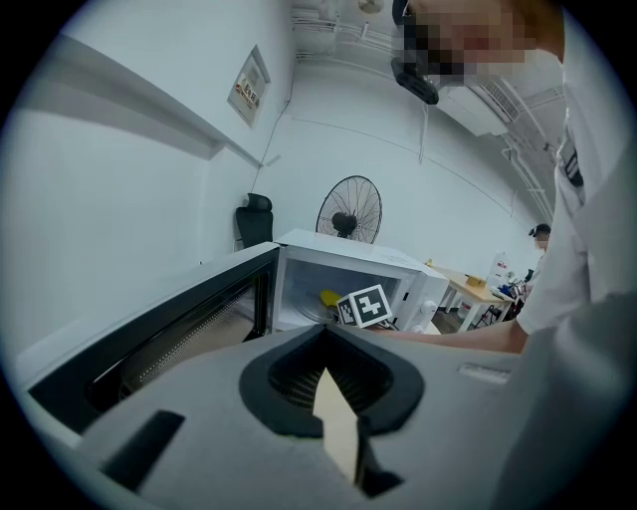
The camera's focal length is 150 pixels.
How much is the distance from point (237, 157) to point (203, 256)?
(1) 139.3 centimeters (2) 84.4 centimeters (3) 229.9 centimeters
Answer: (2) 84.4 centimeters
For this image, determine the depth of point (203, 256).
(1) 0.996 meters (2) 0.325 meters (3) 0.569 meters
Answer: (1) 0.996 meters
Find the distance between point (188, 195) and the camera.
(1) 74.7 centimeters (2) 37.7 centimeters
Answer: (1) 74.7 centimeters
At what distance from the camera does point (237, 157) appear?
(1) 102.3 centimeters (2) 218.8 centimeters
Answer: (1) 102.3 centimeters
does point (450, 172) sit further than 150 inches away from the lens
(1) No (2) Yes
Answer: (1) No
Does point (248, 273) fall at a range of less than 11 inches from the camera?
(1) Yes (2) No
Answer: (1) Yes
